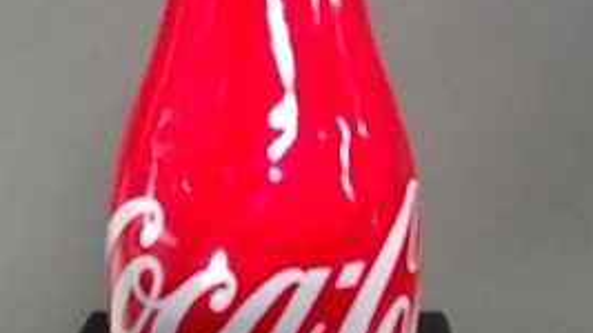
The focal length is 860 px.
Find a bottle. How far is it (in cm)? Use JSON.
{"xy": [263, 227], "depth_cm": 11.7}
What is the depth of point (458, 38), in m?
0.342
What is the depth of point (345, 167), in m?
0.121
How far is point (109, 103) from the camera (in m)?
0.333
